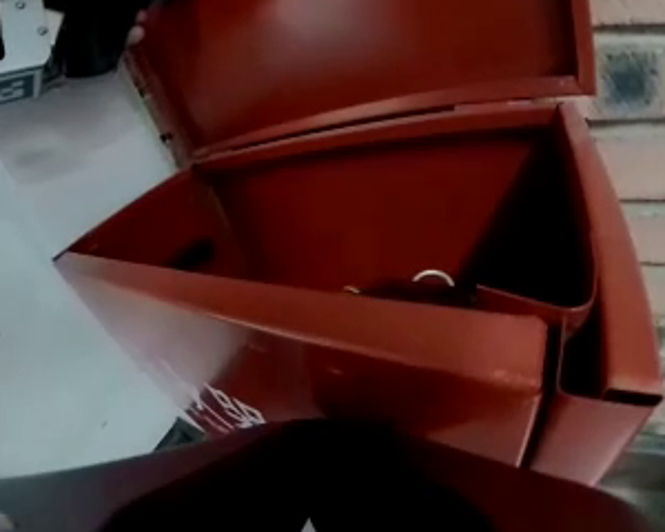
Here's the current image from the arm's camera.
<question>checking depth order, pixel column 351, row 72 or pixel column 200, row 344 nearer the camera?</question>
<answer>pixel column 200, row 344</answer>
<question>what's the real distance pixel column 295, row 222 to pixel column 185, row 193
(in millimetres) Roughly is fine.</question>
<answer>130</answer>
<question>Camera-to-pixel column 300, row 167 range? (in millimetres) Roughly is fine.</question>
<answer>293</answer>
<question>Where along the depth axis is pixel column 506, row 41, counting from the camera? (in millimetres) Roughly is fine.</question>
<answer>169</answer>
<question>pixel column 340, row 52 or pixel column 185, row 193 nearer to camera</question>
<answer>pixel column 340, row 52</answer>
